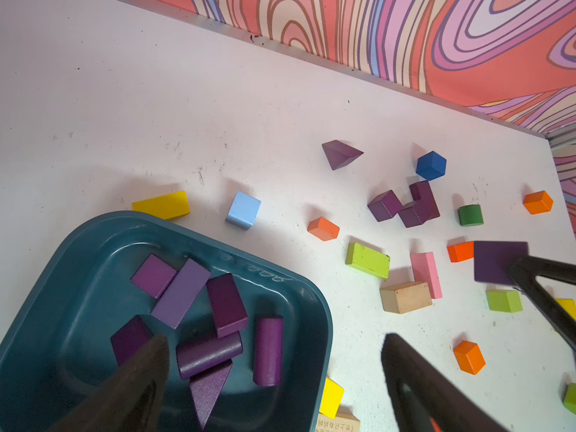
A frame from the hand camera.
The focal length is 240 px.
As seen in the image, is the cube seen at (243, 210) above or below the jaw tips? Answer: The cube seen at (243, 210) appears above the jaw tips in the image.
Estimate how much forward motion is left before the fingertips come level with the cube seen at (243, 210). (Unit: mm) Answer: About 181 mm.
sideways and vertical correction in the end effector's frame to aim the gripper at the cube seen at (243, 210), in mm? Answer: The alignment correction needed for the cube seen at (243, 210) in the gripper's own frame is 35 mm to the left and 34 mm down.
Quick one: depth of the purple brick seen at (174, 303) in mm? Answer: The purple brick seen at (174, 303) sits about 239 mm away.
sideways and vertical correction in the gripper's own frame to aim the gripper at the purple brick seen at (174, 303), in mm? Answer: To center the purple brick seen at (174, 303) on the tool axis, the gripper moves 100 mm to the left and 96 mm down.
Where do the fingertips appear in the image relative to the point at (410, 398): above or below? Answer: The fingertips appear above the point at (410, 398) in the image.
